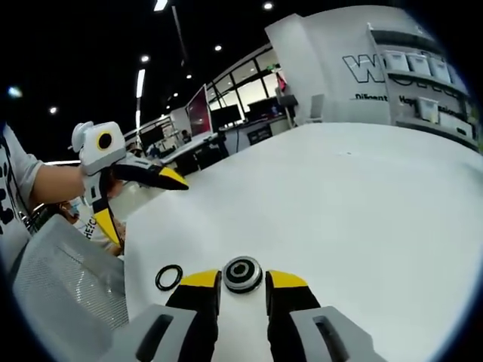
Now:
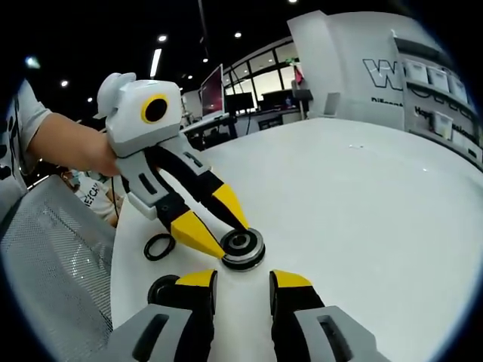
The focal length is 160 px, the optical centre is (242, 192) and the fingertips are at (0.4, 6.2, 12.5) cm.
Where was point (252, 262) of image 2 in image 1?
[252, 286]
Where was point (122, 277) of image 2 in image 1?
[137, 308]
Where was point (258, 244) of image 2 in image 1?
[256, 271]
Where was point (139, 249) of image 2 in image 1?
[150, 280]
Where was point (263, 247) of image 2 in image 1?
[261, 271]
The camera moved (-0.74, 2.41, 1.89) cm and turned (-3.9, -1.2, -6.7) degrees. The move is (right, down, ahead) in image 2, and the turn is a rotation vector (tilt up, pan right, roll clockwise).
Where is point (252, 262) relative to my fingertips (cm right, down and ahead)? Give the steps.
Match in image 1: (252, 286)
Lens distortion: too large to triangulate
Estimated depth ≈ 12.9 cm
Right of the camera ≈ 0.8 cm
Down from the camera ≈ 6.0 cm
Offset = (right, down, depth) − fingertips = (0.8, 6.0, 12.9) − (0.4, 6.2, 12.5) = (0.4, -0.2, 0.4) cm
If I closed now, would that point be between the fingertips? yes
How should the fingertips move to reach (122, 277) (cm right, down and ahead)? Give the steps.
Match in image 1: (137, 308)
Lens distortion: too large to triangulate
Estimated depth ≈ 13.5 cm
Right of the camera ≈ -14.8 cm
Down from the camera ≈ 10.5 cm
Offset = (right, down, depth) − fingertips = (-14.8, 10.5, 13.5) − (0.4, 6.2, 12.5) = (-15.2, 4.3, 1.0) cm
If I closed now, would that point be between the fingertips? no
